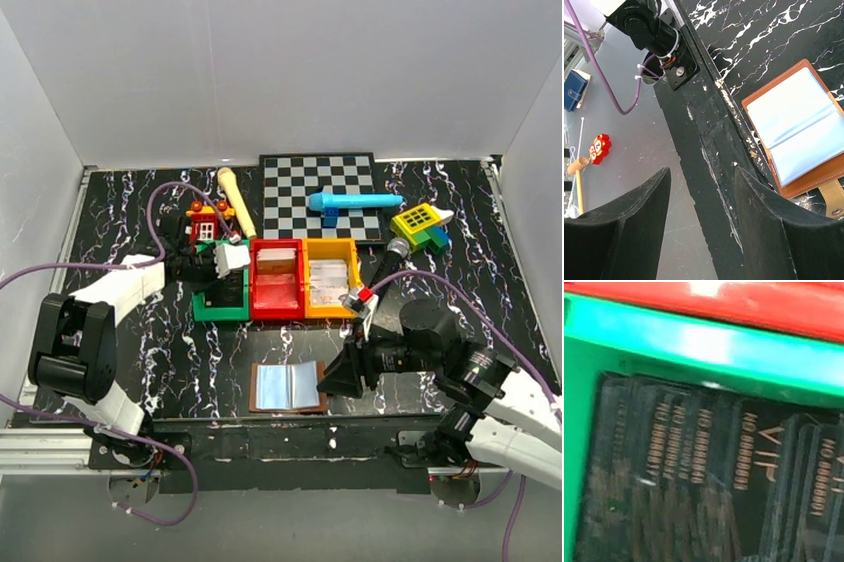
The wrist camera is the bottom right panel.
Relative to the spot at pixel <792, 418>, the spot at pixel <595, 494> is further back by 2.7 centimetres.
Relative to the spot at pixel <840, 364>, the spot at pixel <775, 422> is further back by 6.1 centimetres.
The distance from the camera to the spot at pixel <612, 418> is 19.9 centimetres.
